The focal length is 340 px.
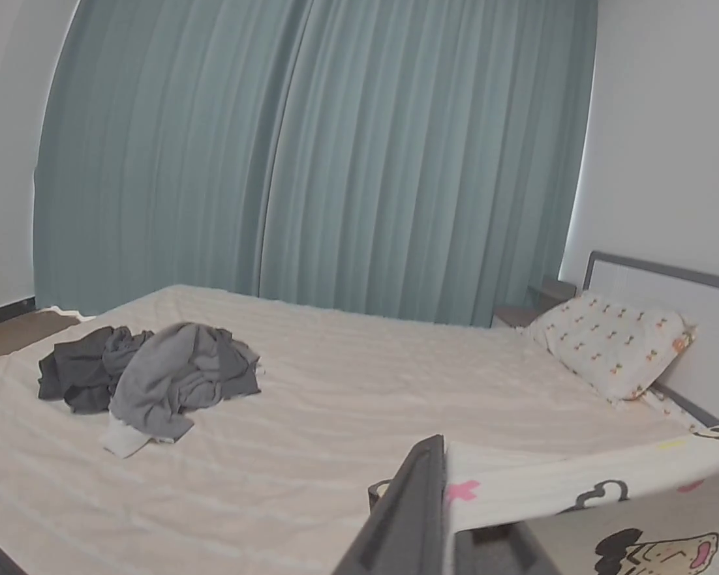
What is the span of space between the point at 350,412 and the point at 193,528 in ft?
1.34

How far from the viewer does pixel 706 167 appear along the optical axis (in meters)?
0.72

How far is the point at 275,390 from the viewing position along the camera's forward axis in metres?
0.81

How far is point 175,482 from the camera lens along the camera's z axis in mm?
483

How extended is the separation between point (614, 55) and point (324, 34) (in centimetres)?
157.6

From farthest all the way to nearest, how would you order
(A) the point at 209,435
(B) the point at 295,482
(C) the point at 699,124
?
(C) the point at 699,124, (A) the point at 209,435, (B) the point at 295,482

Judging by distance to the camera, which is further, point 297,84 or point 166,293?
point 297,84

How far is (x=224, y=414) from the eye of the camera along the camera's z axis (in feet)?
2.27

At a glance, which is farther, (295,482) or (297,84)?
(297,84)

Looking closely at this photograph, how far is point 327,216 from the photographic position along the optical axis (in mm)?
1714

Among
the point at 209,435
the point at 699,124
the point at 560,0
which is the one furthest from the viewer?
the point at 560,0

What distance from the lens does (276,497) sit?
0.49 metres

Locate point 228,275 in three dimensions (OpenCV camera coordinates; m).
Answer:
(-0.691, -0.058, 1.787)

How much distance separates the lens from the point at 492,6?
4.688ft

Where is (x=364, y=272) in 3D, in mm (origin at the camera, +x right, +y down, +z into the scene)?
(23, -79, 1767)

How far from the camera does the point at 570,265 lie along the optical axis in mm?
1620

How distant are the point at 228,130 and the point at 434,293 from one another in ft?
4.49

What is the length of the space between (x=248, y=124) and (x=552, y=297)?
5.981 ft

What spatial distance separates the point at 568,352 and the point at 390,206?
1.09m

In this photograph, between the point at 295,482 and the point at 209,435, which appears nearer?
the point at 295,482

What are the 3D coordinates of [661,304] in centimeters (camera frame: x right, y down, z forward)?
(107.6, 7.5, 90.8)

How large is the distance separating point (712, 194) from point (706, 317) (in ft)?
1.40

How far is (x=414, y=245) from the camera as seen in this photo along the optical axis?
1.73 m
